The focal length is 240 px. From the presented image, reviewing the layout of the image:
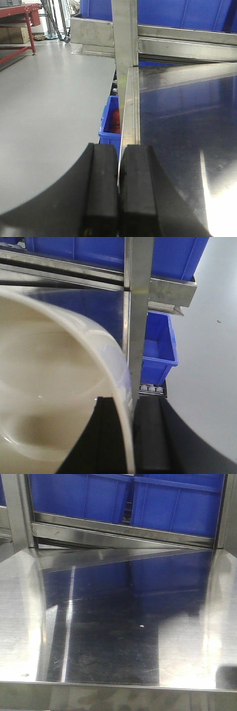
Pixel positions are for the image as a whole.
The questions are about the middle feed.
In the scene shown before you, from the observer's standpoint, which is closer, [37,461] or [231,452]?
[37,461]

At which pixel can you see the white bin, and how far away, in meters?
[37,380], 0.164 meters

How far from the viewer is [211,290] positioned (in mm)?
1935

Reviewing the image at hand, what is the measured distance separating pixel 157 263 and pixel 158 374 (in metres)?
0.65

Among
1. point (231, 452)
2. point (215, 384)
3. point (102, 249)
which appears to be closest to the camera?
point (102, 249)

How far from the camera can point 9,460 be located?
157 mm

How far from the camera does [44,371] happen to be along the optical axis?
6.41 inches

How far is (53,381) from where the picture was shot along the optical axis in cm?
16.3

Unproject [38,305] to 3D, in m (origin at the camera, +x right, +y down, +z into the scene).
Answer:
(-0.033, -0.021, 0.104)

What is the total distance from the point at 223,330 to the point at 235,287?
24.42 inches

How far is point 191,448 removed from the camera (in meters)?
0.07

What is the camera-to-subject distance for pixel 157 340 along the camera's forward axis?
153.5cm

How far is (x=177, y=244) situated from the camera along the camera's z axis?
0.56 m

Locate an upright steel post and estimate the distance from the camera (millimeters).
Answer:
(139, 310), 640 millimeters

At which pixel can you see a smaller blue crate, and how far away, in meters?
(157,347), 1.483 meters

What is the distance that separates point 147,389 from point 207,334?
24.25 inches

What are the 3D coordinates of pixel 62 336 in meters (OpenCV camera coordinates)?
(-0.036, -0.012, 0.157)

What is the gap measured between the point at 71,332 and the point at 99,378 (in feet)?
0.22

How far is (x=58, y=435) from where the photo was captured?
0.16 metres

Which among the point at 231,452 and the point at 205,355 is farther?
the point at 205,355
